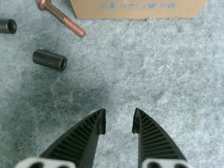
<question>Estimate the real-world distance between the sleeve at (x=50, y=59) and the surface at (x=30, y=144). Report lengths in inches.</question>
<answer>roughly 3.7 in</answer>
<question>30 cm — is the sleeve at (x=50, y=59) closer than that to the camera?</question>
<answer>yes</answer>
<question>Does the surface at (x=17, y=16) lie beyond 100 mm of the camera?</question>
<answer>yes</answer>
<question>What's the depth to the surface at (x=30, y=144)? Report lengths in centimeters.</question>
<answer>roughly 17.0 cm</answer>
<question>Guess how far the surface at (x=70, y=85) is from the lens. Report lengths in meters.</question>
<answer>roughly 0.184 m</answer>
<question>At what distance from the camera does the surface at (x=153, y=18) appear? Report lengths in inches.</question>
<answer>roughly 8.0 in</answer>
